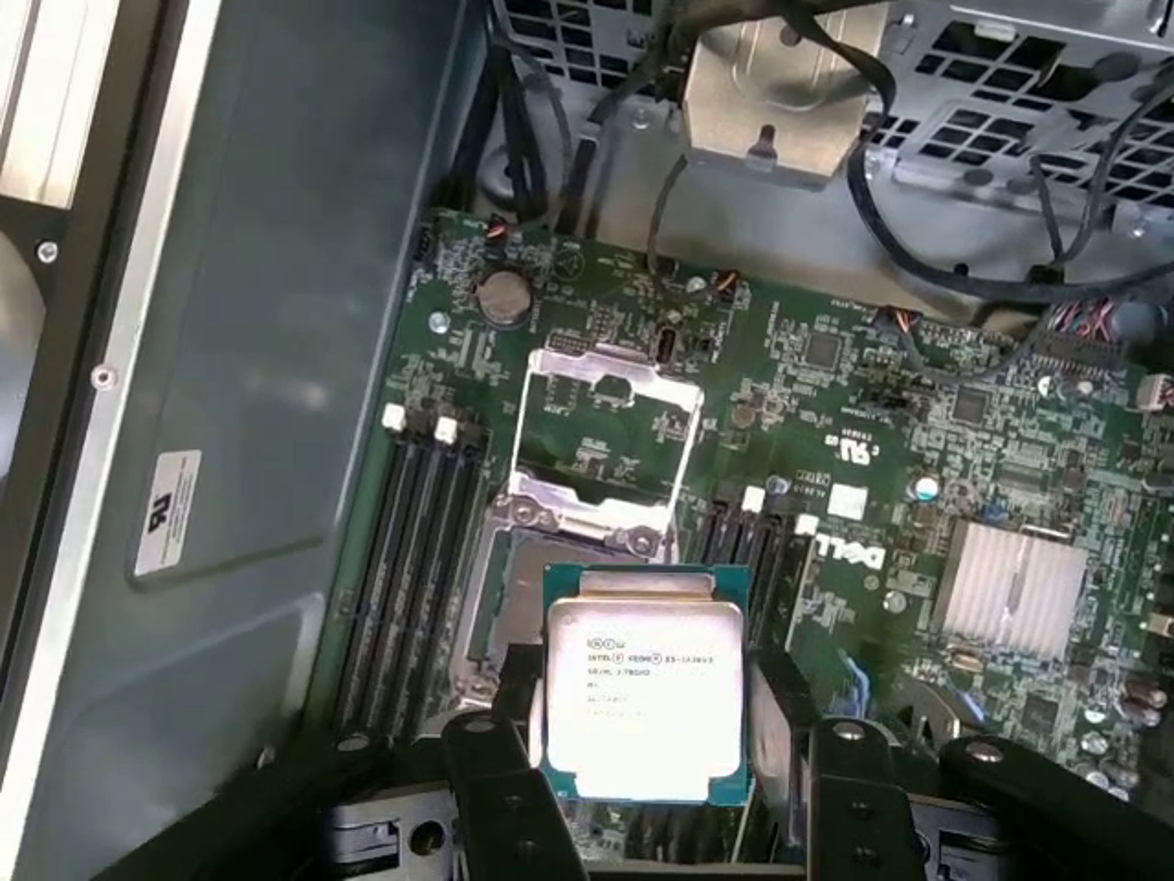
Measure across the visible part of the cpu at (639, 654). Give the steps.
Real span ≈ 5.0 cm
Opposite edges: (639, 566), (639, 801)
Apparent span = 801 - 566 = 235 px
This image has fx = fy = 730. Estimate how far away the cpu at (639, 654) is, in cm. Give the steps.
Depth = focal length × real span / apparent span = 730 × 5.0 / 235 = 15.5 cm
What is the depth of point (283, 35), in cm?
15.9
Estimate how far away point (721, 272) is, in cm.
27.5
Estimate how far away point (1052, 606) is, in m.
0.259
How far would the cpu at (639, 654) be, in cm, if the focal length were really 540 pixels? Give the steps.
Depth = focal length × real span / apparent span = 540 × 5.0 / 235 = 11.5 cm
